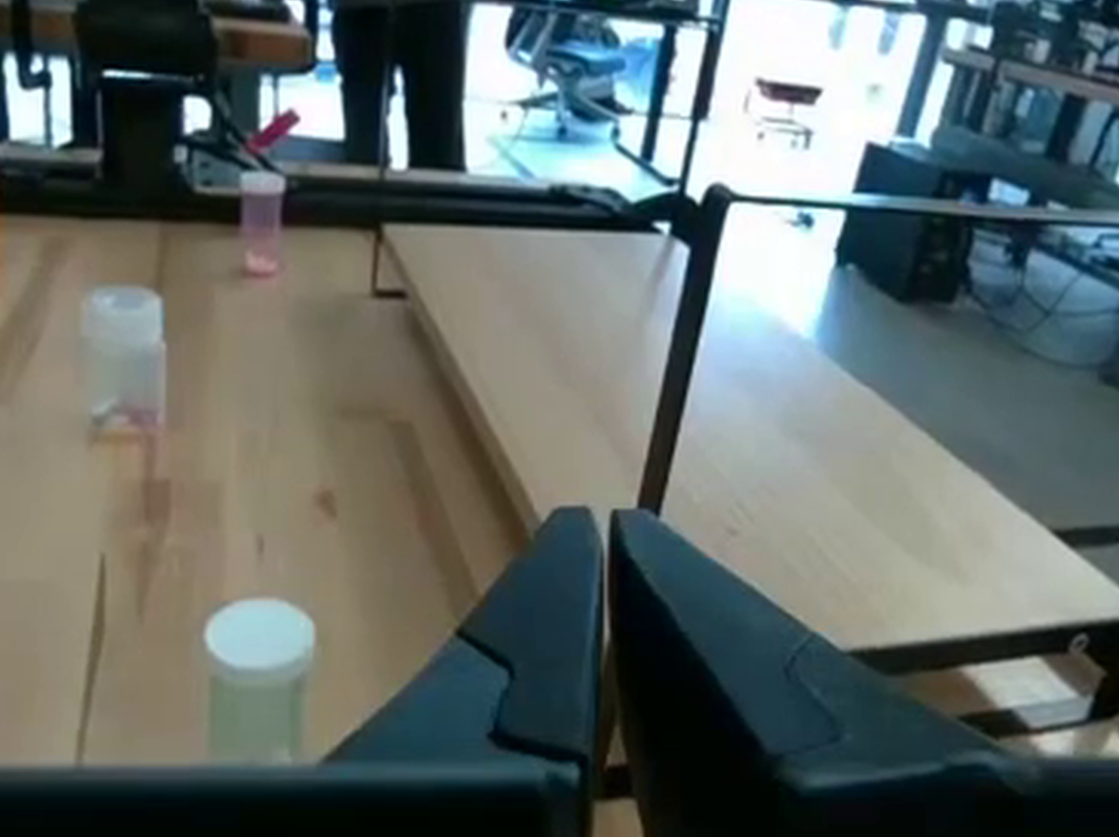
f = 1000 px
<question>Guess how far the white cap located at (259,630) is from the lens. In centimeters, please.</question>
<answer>24.6 cm.</answer>
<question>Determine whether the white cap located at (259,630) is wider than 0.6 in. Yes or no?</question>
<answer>Yes.</answer>
